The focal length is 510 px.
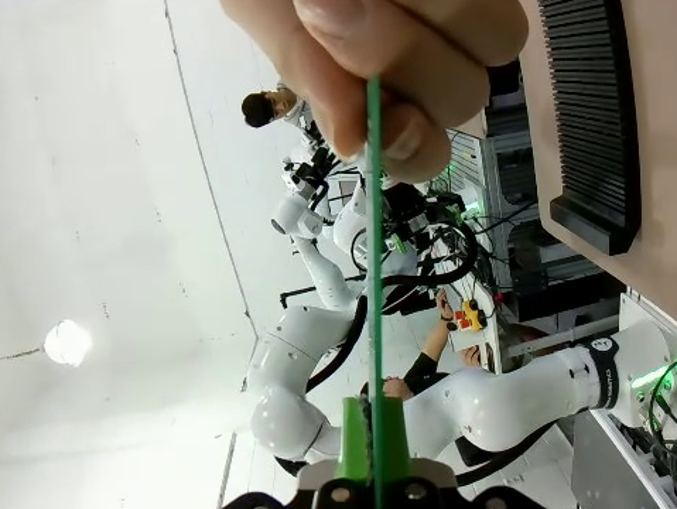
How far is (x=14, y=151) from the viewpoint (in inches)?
181.22

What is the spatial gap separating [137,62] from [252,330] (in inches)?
122.26

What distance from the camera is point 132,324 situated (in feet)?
17.70

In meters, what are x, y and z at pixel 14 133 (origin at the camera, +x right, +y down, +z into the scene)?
(-3.423, -1.322, 4.534)

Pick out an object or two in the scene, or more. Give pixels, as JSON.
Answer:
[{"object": "PCB", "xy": [373, 219]}]

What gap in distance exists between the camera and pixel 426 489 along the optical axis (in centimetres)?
10.4

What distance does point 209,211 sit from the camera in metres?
5.09

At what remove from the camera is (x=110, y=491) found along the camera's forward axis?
11.737 feet

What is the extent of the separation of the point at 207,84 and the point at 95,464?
3.69 meters

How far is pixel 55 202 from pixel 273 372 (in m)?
5.01

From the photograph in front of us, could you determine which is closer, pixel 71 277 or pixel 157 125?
pixel 157 125

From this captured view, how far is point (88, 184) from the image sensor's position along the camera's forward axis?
4.83m

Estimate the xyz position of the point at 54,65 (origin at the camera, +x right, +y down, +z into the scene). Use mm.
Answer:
(-2878, -1943, 4367)

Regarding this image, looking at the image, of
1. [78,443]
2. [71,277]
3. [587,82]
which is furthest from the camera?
[71,277]

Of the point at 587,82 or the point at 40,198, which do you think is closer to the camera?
the point at 587,82

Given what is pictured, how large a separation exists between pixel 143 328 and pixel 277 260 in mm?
1740

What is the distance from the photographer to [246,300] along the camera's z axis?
5470mm

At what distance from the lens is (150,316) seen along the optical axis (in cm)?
539.3
